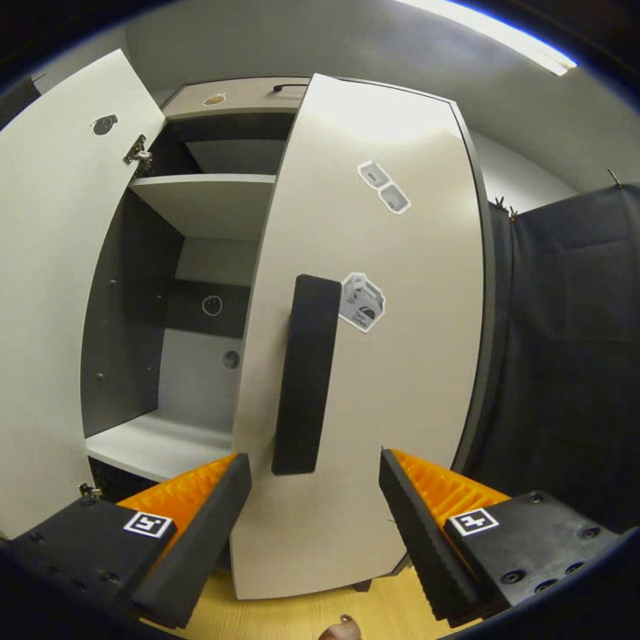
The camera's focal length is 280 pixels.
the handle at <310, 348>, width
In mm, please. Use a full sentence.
The handle at <310, 348> measures 28 mm across.
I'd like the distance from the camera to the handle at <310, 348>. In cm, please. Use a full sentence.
From where the picture was taken, the handle at <310, 348> is about 16.6 cm away.
